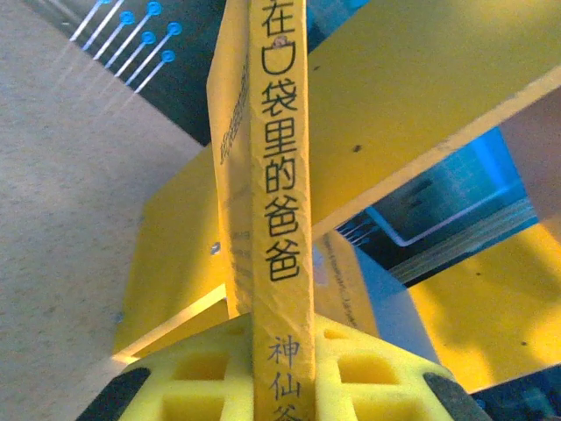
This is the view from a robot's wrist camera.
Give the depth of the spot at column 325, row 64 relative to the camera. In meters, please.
Maybe 0.302 m.
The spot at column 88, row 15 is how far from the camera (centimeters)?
48.9 cm or so.
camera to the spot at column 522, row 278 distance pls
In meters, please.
That's 0.552 m.
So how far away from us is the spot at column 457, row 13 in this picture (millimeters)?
The spot at column 457, row 13 sits about 219 mm away.
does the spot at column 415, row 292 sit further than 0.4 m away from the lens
Yes.
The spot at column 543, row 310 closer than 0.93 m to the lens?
Yes.
